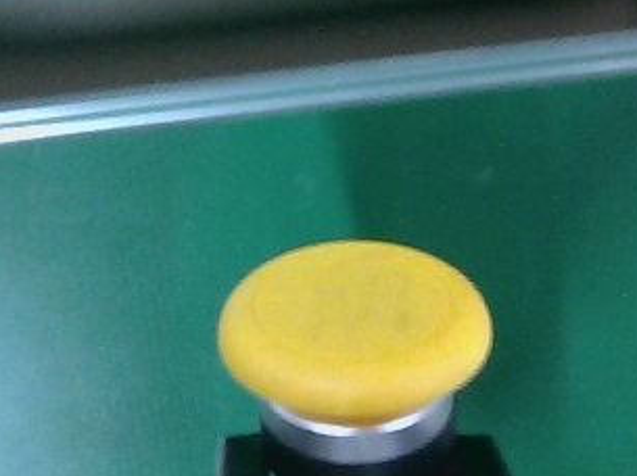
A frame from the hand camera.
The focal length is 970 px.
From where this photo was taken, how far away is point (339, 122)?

186 mm

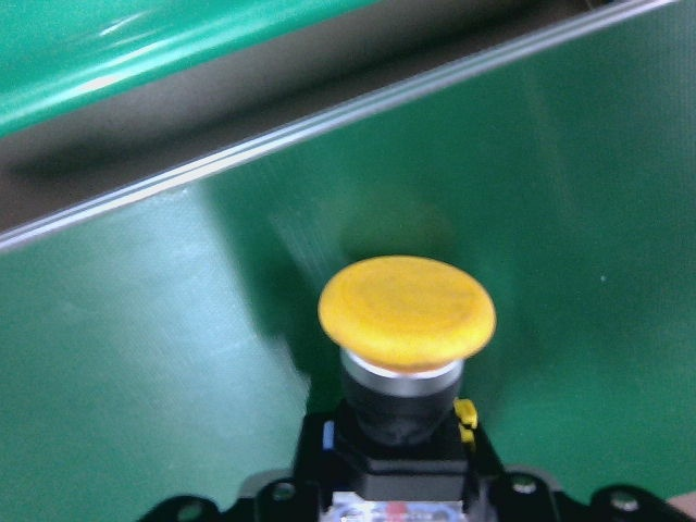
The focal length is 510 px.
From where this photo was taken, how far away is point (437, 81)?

114 mm

